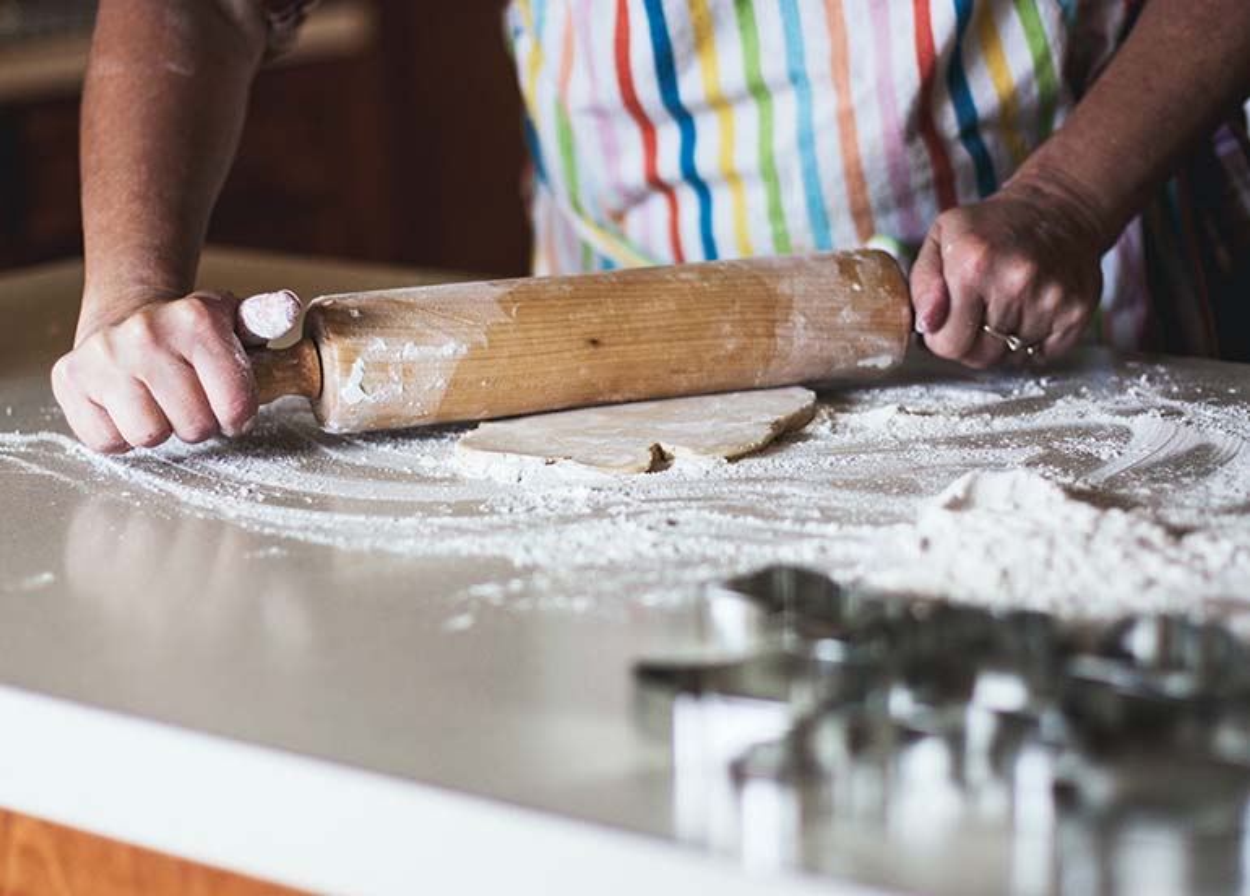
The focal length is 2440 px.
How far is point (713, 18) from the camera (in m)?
1.288
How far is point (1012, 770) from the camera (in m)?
0.782
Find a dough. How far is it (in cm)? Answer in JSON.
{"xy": [645, 432], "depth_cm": 110.1}
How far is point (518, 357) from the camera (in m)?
1.117
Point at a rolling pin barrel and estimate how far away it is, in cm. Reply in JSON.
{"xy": [594, 340], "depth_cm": 113.1}
